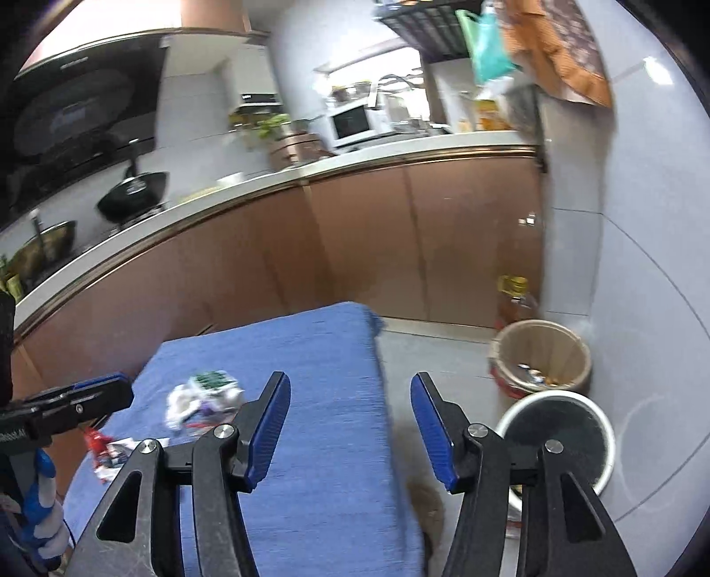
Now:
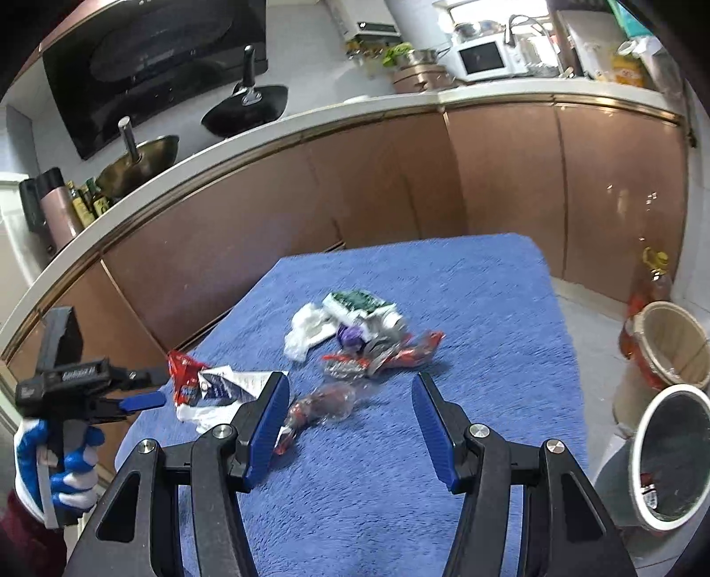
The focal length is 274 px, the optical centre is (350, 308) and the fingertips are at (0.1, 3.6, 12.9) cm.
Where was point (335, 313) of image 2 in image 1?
[197, 391]
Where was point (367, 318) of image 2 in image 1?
[215, 394]
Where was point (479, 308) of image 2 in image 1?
[303, 375]
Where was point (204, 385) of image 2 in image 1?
[114, 453]
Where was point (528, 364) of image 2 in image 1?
[332, 415]
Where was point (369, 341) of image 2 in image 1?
[218, 411]
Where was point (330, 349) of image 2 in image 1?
[196, 419]
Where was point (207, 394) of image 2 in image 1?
[118, 460]
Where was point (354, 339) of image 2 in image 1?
[206, 411]
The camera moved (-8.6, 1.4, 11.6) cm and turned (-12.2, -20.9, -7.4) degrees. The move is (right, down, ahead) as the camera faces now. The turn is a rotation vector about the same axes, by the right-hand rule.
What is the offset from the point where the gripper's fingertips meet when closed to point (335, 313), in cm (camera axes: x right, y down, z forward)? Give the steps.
Same point in image 1: (197, 391)
Lens distortion: too large to triangulate
Estimated depth ≈ 34.4 cm
Right of the camera = (x - centre x) × depth / focal length = (335 - 350) × 34.4 / 274 = -1.9 cm
Down from the camera = (y - centre y) × depth / focal length = (313 - 308) × 34.4 / 274 = 0.6 cm
Offset = (right, down, depth) - fingertips = (-1.9, 0.6, 34.4) - (0.1, 3.6, 12.9) = (-2.0, -3.0, 21.5) cm
Would the fingertips close on that exact spot? no
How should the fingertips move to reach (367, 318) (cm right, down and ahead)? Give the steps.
Same point in image 1: (215, 394)
Lens distortion: too large to triangulate
Estimated depth ≈ 30.5 cm
Right of the camera = (x - centre x) × depth / focal length = (367 - 350) × 30.5 / 274 = 1.9 cm
Down from the camera = (y - centre y) × depth / focal length = (318 - 308) × 30.5 / 274 = 1.1 cm
Offset = (right, down, depth) - fingertips = (1.9, 1.1, 30.5) - (0.1, 3.6, 12.9) = (1.8, -2.5, 17.6) cm
Would the fingertips close on that exact spot? no
